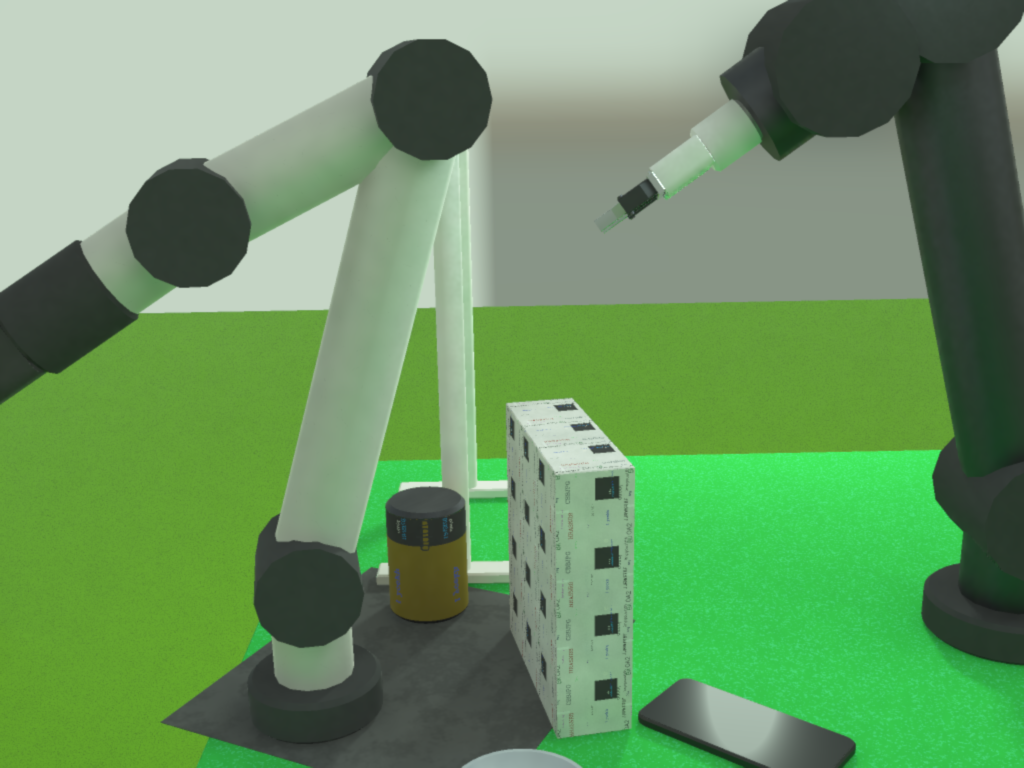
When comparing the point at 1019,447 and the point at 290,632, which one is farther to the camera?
the point at 1019,447

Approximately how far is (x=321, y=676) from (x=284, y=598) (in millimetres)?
80

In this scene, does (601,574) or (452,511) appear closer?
(601,574)

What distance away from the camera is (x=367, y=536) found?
125.0 centimetres

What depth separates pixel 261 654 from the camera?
1.004 metres

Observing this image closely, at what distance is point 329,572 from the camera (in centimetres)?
84.2

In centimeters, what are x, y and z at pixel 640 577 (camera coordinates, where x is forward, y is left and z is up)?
(114.0, -12.8, -19.3)

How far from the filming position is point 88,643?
2.342 m

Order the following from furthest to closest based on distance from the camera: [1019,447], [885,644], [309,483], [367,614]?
[367,614] > [885,644] > [1019,447] > [309,483]

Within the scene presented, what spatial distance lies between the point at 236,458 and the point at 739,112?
276.0 centimetres

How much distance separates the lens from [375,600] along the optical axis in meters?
1.100

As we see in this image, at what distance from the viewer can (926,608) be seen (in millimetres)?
1025

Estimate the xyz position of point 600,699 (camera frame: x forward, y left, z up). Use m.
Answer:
(0.870, -0.067, -0.240)

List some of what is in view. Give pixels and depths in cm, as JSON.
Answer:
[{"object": "phone", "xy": [743, 729], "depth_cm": 86.7}]

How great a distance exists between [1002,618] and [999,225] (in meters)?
0.336

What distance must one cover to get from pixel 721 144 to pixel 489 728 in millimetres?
487

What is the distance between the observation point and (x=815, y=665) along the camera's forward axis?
0.971 metres

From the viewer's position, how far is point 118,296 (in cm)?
77.6
